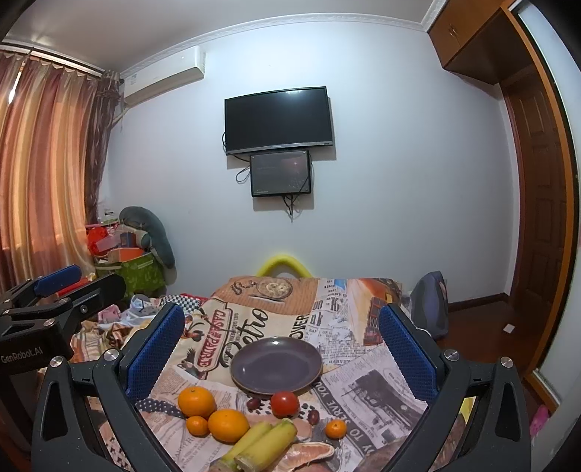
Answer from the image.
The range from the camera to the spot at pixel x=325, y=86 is 131 centimeters.
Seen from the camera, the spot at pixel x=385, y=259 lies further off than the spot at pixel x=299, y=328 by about 93 centimeters.
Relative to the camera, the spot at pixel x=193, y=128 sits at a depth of 154 centimeters.
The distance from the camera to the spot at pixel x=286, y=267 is 158 centimeters.
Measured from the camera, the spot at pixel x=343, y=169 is 146 centimeters away.
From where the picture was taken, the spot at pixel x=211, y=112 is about 150 centimeters away.
